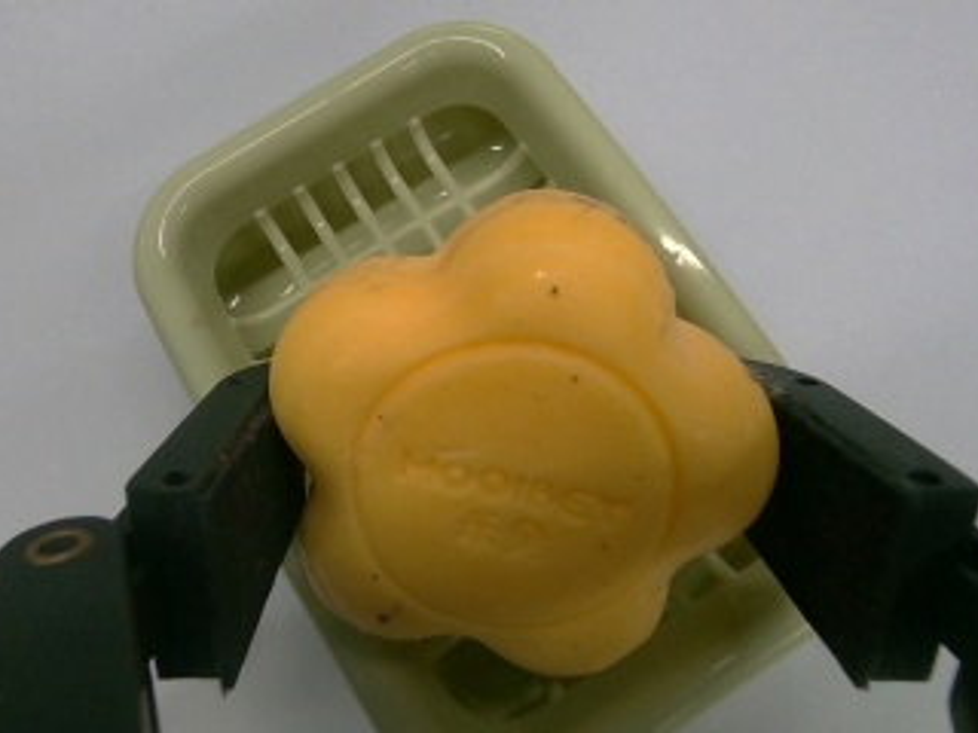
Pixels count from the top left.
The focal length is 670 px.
- Do you know how wide the yellow flower-shaped soap bar is?
- ~5 cm
- Looking at this photo, is the pale green slatted soap dish or the yellow flower-shaped soap bar farther from where the picture was taken?
- The pale green slatted soap dish
